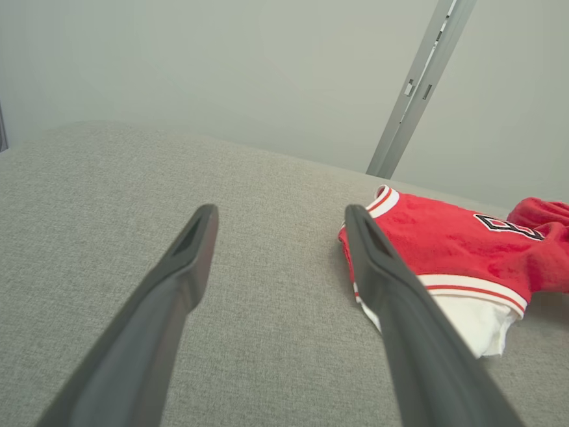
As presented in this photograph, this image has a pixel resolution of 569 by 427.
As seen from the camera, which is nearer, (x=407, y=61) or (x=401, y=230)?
(x=401, y=230)

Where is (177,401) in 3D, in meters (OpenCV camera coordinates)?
(-0.063, 0.110, 0.185)

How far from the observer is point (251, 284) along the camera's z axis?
26.0cm

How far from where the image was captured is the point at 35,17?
0.630 metres

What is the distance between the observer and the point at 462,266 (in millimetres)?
275

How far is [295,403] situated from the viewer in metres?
0.202

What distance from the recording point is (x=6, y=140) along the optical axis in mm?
777

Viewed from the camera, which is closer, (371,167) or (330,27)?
(330,27)

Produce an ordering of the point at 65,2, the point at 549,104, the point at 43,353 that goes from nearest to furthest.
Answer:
the point at 43,353, the point at 65,2, the point at 549,104

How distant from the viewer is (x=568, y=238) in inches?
11.89

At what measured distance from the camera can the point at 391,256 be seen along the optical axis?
0.277ft

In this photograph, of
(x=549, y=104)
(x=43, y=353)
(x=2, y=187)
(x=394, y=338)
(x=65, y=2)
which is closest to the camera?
(x=394, y=338)

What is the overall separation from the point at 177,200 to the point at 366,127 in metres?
0.600

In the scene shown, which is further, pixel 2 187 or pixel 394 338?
pixel 2 187

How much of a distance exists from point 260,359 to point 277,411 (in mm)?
33

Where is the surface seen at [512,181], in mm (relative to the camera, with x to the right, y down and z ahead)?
(628, -88, 885)

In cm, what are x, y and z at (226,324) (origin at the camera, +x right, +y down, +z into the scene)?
(-4.2, 7.9, 22.8)

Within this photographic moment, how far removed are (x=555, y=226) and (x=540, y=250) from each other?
0.046 m

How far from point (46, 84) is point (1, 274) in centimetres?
71.6

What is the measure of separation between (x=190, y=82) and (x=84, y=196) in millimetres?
516

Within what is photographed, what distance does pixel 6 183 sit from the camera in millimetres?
293

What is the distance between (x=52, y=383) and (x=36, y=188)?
8.01 inches

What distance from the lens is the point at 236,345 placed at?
0.718 ft
